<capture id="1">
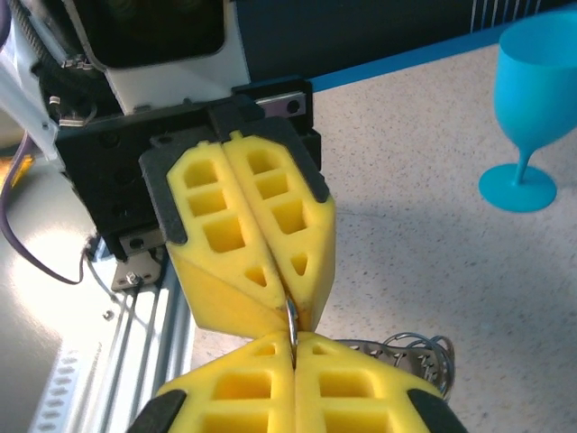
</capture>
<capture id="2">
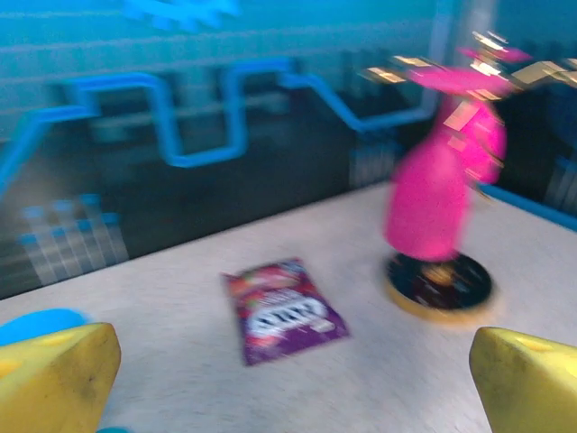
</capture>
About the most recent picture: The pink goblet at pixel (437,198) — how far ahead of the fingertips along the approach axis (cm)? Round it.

Roughly 23 cm.

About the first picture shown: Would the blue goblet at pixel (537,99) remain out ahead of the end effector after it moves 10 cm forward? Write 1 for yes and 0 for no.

1

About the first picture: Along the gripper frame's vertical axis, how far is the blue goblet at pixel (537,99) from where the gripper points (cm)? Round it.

Just 4 cm up.

